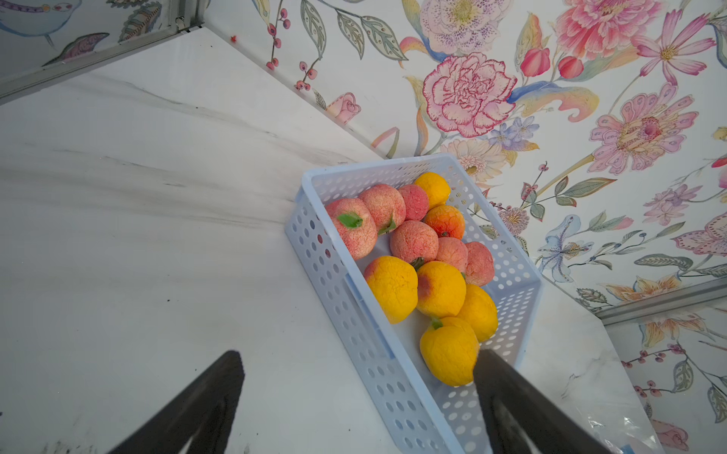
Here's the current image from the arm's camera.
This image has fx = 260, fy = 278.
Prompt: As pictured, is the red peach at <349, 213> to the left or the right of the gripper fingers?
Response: Left.

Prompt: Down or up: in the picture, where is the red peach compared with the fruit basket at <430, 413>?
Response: Up.

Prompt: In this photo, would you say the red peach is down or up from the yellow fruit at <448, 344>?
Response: Up.

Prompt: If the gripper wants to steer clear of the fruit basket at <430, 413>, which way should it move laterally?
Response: Left.

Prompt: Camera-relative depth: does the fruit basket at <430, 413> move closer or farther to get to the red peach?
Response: Farther.

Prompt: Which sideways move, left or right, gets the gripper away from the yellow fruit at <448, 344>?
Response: Left.

